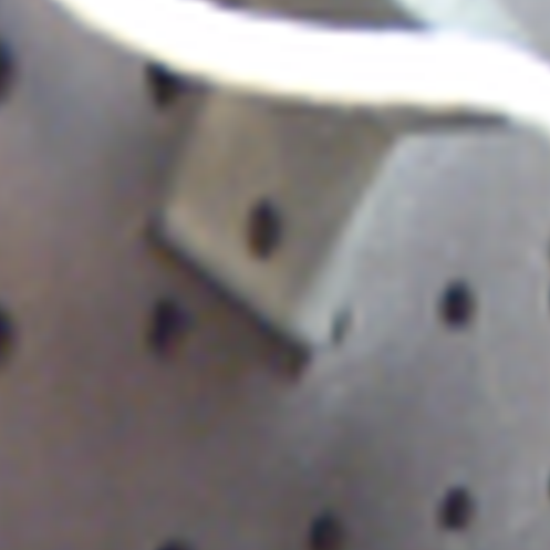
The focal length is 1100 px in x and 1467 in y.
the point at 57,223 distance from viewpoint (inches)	5.2
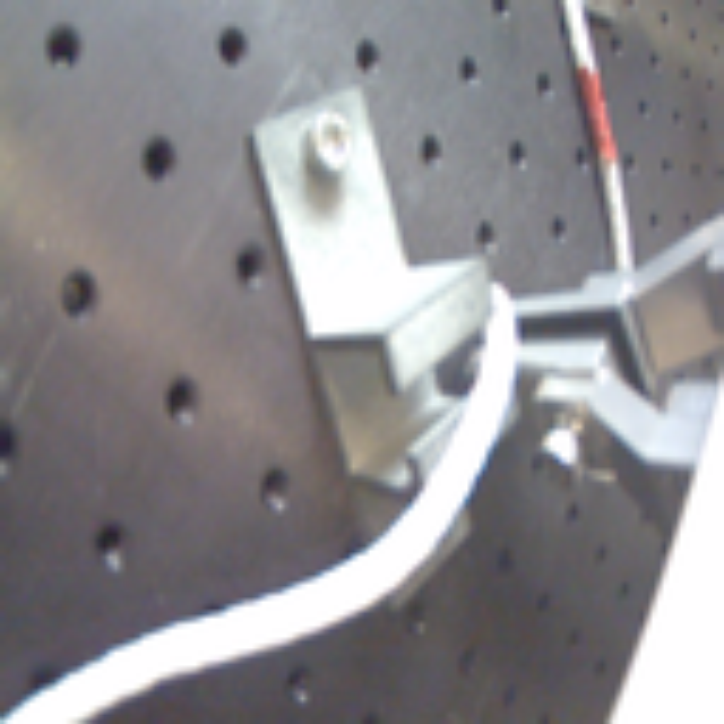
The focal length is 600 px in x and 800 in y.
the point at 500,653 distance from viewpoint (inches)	6.4
